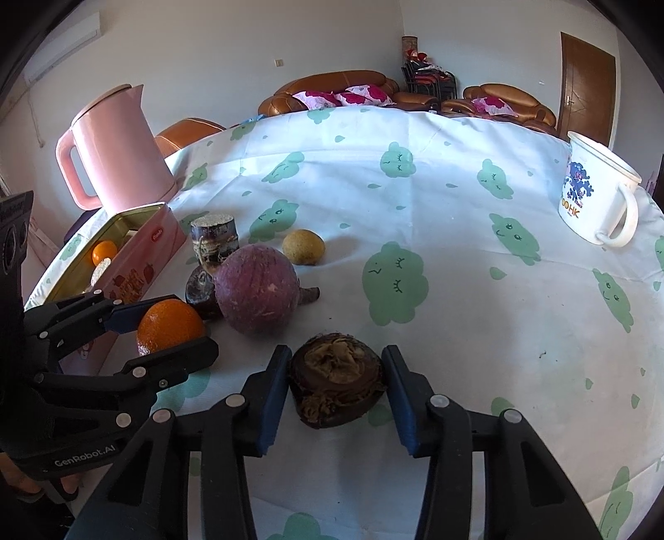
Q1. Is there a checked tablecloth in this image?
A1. No.

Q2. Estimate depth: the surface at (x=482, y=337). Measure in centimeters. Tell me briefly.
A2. The surface at (x=482, y=337) appears at a camera distance of 12.4 cm.

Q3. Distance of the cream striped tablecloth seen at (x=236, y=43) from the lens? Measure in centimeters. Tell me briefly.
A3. I don't see a cream striped tablecloth.

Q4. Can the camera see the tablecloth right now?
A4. Yes.

